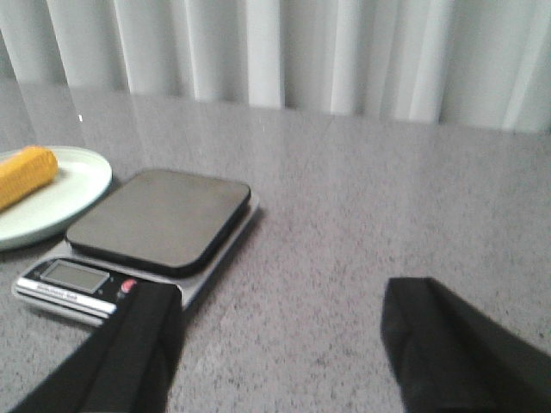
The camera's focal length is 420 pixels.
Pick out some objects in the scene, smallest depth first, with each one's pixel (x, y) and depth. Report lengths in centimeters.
digital kitchen scale: [162, 225], 39.0 cm
yellow corn cob: [32, 168], 49.4 cm
white plate: [83, 175], 52.8 cm
white curtain: [479, 63], 64.0 cm

